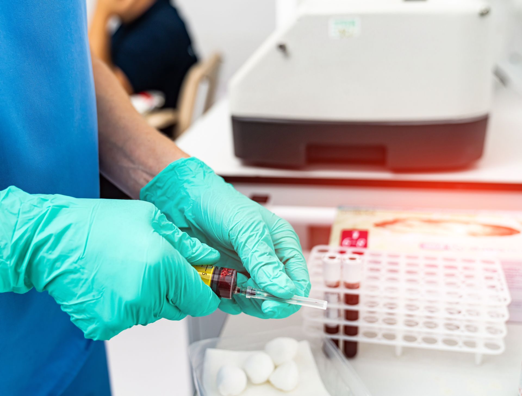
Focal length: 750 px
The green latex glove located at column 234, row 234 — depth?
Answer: 663 mm.
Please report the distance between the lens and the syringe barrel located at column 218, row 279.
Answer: 630 mm.
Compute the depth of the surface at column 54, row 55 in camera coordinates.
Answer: 679 mm.
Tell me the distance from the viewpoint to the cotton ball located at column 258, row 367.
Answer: 661 mm.
